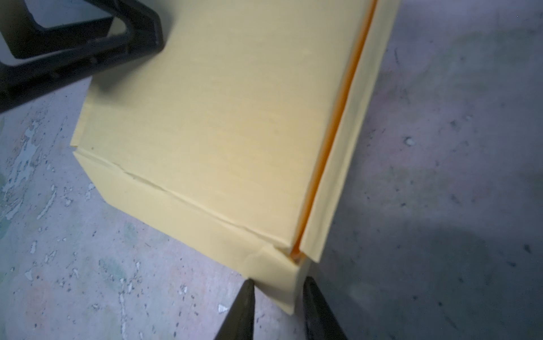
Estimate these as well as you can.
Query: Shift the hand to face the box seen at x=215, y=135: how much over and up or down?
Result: 25 mm left / 65 mm up.
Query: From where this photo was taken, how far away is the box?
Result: Roughly 83 mm.
